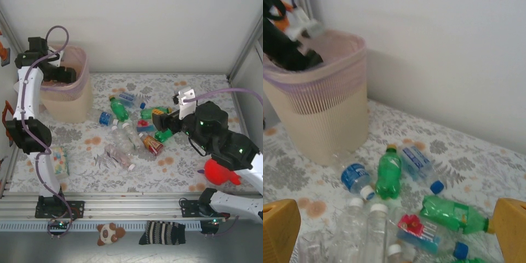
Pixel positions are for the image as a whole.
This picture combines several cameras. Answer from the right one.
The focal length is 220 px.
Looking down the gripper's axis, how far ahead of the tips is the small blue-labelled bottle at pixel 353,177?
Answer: 34.7 cm.
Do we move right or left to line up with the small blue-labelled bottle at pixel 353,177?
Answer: Left.
